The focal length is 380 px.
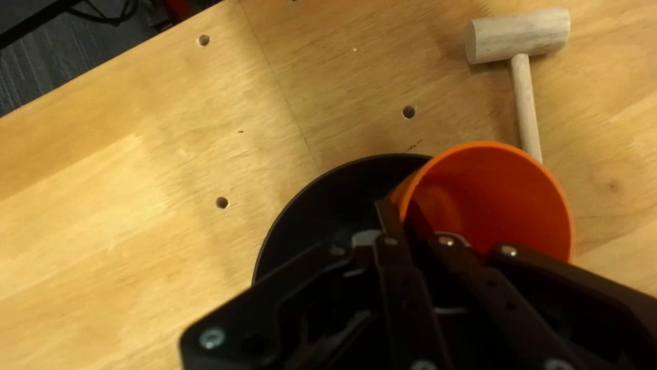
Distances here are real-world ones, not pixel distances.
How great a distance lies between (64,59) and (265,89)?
3.988 ft

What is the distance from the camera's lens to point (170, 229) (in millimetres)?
298

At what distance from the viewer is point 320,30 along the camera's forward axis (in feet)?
0.979

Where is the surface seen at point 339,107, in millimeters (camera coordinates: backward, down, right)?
(-291, -61, 7)

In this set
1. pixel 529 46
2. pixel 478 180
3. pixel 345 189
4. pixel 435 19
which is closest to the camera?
pixel 478 180

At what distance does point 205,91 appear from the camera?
11.98 inches

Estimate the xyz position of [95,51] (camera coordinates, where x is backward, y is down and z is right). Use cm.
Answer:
(-116.9, -41.8, -72.8)

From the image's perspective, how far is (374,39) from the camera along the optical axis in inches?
11.54

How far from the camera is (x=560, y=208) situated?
16.3 cm

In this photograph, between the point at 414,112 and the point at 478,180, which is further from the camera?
the point at 414,112

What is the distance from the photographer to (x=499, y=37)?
25.5 cm

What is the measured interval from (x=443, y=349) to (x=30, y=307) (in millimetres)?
360

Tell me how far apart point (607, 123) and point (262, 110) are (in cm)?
25.4

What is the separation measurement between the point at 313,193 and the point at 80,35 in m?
1.313

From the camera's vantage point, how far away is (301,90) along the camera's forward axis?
0.296 meters

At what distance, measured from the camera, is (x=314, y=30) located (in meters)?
0.299

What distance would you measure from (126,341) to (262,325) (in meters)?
0.266

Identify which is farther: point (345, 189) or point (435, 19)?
point (435, 19)

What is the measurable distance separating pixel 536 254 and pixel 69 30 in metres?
1.474

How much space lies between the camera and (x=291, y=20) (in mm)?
302

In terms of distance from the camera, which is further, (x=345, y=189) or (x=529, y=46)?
(x=529, y=46)

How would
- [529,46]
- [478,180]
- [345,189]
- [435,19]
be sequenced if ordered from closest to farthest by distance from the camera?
[478,180], [345,189], [529,46], [435,19]

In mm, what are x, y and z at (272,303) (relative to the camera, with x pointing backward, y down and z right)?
(-95, 30, -15)
